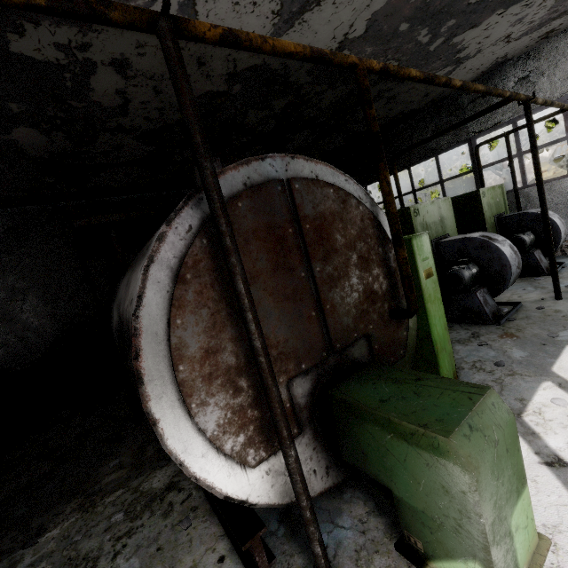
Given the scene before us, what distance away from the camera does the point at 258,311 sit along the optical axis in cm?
265

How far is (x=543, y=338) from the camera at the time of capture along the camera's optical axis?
5137 mm

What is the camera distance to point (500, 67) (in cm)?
991

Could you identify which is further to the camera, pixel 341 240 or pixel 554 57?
pixel 554 57

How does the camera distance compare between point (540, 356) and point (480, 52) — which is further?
point (480, 52)

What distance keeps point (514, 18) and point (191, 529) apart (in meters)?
12.5

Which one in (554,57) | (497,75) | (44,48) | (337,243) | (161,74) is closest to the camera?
(337,243)

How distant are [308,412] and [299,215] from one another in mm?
2053

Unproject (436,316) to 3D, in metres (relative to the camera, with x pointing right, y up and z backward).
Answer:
(2.36, -0.50, -4.40)

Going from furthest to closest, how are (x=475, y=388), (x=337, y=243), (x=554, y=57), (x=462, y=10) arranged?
(x=554, y=57) → (x=462, y=10) → (x=337, y=243) → (x=475, y=388)

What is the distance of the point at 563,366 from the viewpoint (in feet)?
14.0

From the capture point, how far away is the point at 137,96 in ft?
20.7

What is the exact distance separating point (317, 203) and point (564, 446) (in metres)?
3.67

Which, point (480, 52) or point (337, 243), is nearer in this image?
point (337, 243)

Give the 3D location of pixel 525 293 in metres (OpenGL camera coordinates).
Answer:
(6.38, -0.25, -7.49)

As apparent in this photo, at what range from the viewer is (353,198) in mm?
3436

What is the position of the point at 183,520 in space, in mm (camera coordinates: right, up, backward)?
(-1187, -2786, -3346)

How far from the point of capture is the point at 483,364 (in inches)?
191

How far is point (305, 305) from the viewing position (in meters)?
2.95

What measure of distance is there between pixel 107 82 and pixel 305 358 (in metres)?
6.68

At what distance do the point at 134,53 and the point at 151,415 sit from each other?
623cm

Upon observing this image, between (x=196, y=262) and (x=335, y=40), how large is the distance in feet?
22.2

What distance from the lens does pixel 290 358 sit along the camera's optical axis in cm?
281
